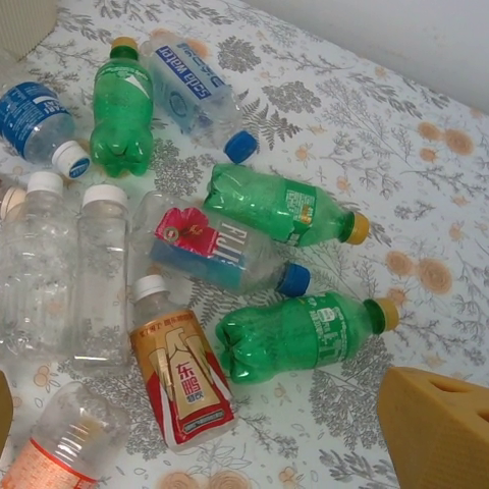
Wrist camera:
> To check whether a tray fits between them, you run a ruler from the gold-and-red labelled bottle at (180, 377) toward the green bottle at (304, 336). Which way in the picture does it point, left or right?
right
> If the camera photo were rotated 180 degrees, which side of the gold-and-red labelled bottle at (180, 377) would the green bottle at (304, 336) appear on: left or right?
left
